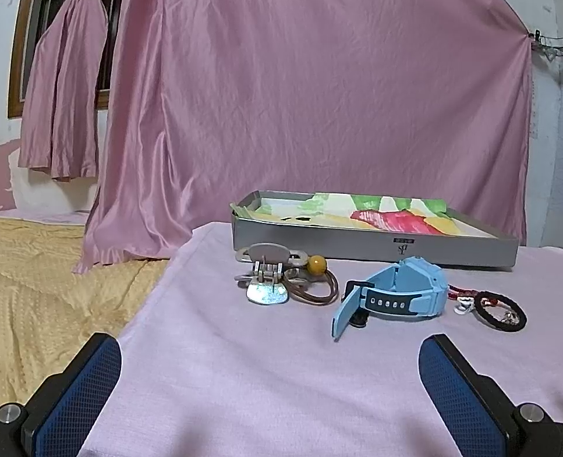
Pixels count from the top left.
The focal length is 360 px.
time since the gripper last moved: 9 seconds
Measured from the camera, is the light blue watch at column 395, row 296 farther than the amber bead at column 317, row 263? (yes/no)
No.
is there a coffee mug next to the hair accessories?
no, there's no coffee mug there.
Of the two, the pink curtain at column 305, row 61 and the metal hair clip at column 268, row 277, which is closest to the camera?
The metal hair clip.
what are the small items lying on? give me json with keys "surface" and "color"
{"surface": "cloth-covered table", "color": "pale pink-lilac"}
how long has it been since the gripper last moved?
it's been 9 seconds since the gripper last moved.
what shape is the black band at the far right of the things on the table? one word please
round
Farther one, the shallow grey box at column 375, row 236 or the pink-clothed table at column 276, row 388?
The shallow grey box.
